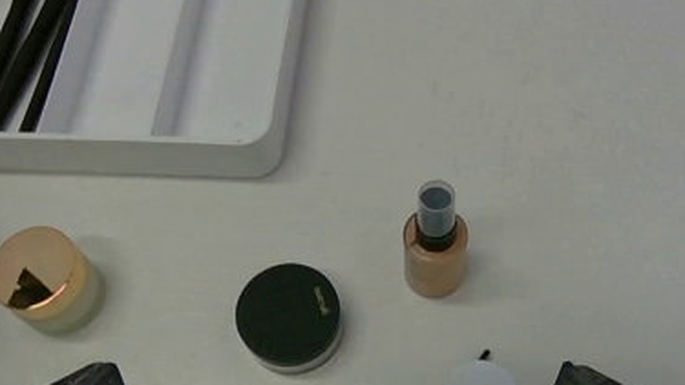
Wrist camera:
Packing a shelf left to right in the order shown in the photo, does the tan bottle @ (435,245) go in before or after the gold-tan jar @ (44,278)?
After
Would the claim 'the larger black compact @ (285,318) sits to the left of the tan bottle @ (435,245) from the camera's view' be a mistake?
No
If the image were mirrored left to right before planning, on which side, left or right, would the gold-tan jar @ (44,278) appear?
Right
Scanning the photo bottom row first and moving up, which gets encountered earlier, the tan bottle @ (435,245) or the larger black compact @ (285,318)?
The larger black compact
